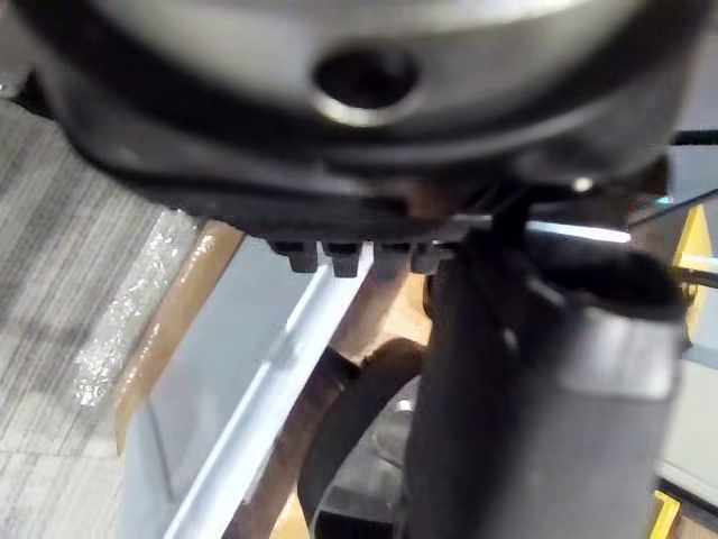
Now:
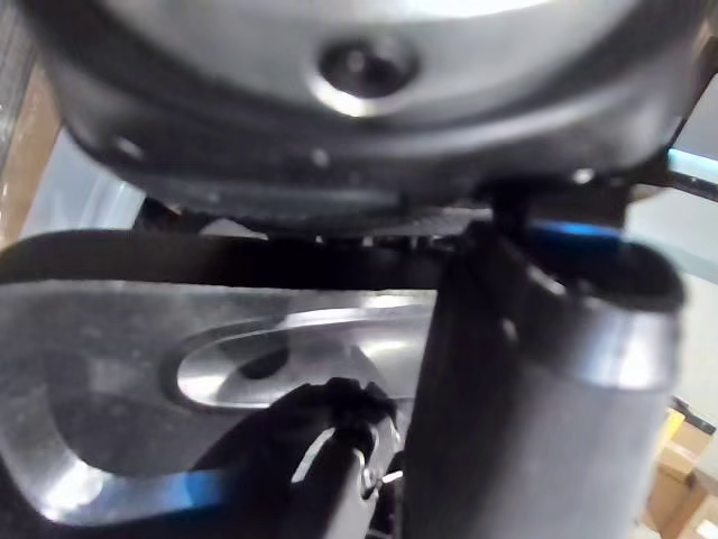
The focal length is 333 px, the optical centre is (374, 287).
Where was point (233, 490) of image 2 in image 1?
out of view
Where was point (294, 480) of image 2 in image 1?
out of view
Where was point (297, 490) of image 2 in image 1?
out of view
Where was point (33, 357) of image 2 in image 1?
out of view
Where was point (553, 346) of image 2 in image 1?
on the gripper
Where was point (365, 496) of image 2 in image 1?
out of view
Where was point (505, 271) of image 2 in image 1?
on the gripper
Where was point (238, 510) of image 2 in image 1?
out of view
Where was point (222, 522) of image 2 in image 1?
out of view
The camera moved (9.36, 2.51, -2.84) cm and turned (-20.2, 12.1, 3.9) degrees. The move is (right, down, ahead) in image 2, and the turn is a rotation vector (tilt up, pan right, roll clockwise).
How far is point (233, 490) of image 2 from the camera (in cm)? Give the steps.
Same point in image 1: out of view, so can't triangulate
Depth by eye ≈ 9.8 cm
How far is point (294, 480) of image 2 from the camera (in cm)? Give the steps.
Same point in image 1: out of view, so can't triangulate
Depth by eye ≈ 9.2 cm
